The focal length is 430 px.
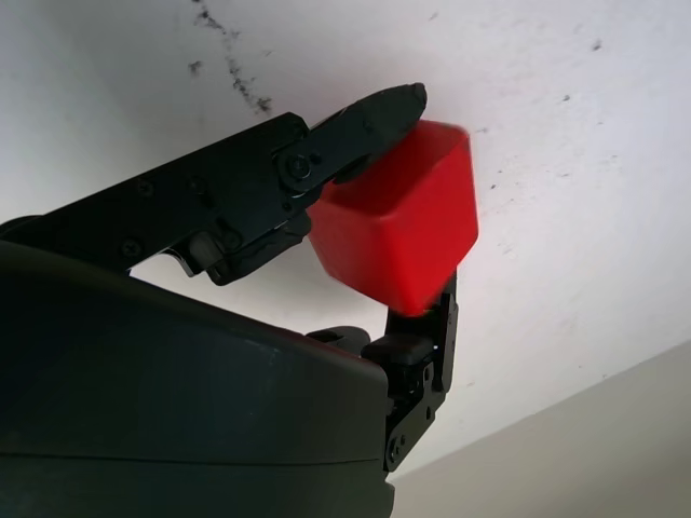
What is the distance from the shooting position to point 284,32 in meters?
0.149

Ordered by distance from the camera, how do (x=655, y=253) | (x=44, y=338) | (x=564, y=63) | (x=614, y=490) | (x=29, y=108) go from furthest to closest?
1. (x=614, y=490)
2. (x=655, y=253)
3. (x=564, y=63)
4. (x=29, y=108)
5. (x=44, y=338)

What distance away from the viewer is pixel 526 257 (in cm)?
29.3

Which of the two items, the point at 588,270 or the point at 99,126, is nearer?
the point at 99,126

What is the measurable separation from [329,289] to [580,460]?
46.3 cm

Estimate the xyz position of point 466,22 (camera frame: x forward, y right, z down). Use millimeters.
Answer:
(164, 44, -93)

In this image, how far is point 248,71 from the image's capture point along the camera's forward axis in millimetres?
155

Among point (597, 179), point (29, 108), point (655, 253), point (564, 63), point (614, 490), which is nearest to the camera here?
point (29, 108)

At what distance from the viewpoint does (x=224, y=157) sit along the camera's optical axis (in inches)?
3.12

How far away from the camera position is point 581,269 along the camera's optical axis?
0.327 meters

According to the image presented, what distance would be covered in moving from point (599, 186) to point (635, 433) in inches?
16.79

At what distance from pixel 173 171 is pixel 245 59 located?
0.317 ft

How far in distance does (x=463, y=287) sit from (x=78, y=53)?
249 millimetres

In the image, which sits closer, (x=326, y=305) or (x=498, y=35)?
(x=498, y=35)

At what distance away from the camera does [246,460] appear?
6.5 cm

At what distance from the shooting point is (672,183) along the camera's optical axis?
28.4 centimetres

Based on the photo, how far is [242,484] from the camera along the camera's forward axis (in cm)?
6.5

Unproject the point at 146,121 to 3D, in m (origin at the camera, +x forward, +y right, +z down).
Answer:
(0.158, -0.078, -0.052)

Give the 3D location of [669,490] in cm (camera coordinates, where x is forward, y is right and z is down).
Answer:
(50.6, 37.9, 27.6)

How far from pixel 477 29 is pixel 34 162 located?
0.178 m

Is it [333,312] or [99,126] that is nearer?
[99,126]

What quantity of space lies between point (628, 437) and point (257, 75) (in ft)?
1.992

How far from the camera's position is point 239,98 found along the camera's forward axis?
16.1cm
